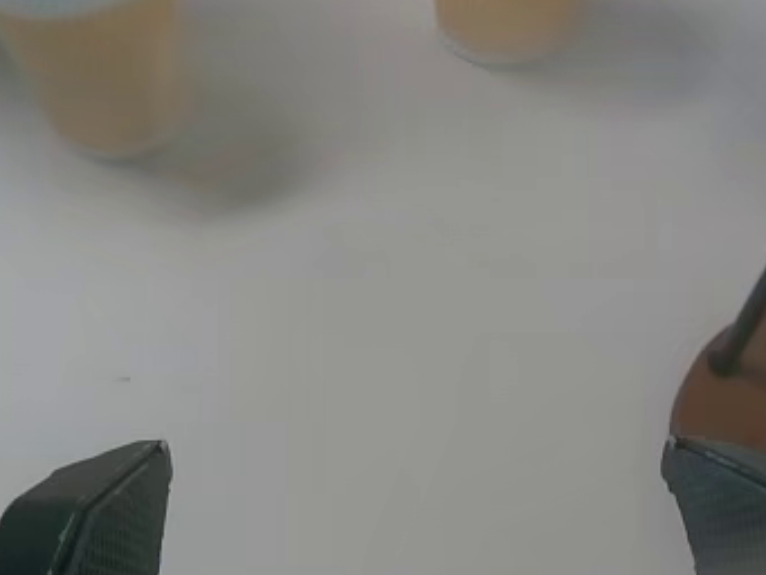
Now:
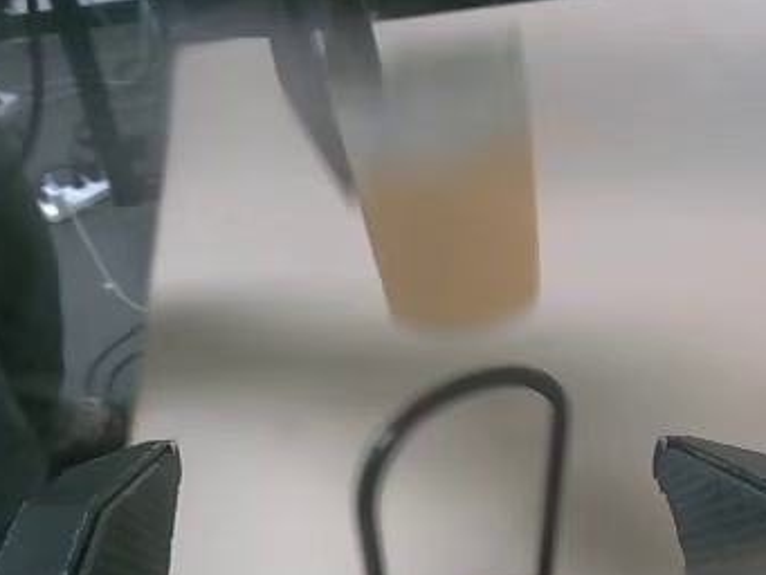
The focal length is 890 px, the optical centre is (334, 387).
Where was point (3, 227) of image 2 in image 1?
out of view
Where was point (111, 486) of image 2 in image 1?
on the gripper
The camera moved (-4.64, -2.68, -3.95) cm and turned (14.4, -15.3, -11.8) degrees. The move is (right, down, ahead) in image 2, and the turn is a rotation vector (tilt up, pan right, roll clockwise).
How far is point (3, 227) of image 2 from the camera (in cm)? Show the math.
Match in image 1: out of view, so can't triangulate
Depth ~ 102.8 cm
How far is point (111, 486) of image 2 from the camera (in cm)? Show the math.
Match in image 1: it moves with the camera, so can't triangulate
Depth ~ 8.3 cm
